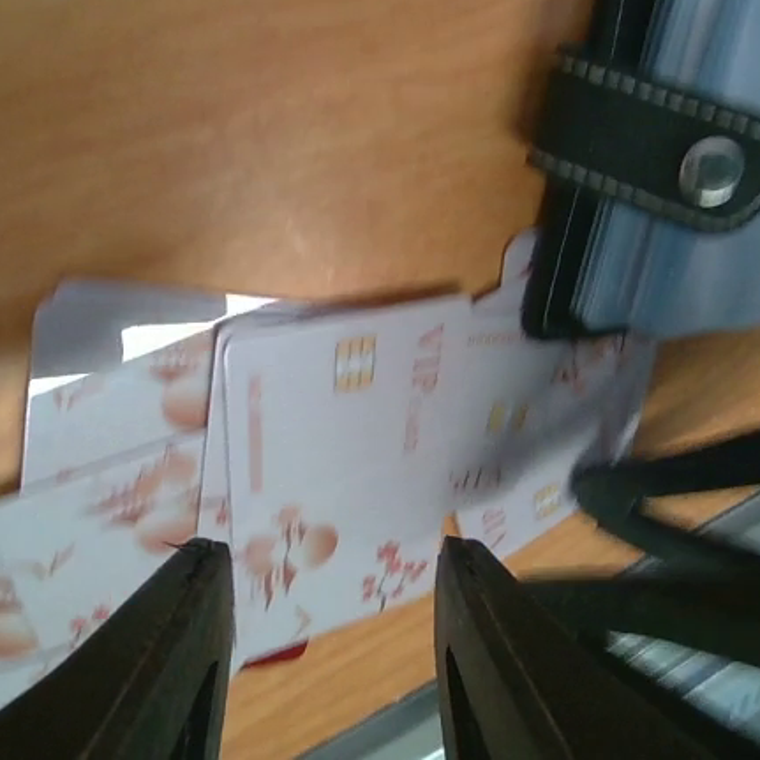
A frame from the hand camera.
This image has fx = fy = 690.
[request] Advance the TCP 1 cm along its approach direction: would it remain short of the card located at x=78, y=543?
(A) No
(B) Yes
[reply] B
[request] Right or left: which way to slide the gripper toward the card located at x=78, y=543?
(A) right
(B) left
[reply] B
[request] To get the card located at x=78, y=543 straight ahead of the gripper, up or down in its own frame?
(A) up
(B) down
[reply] B
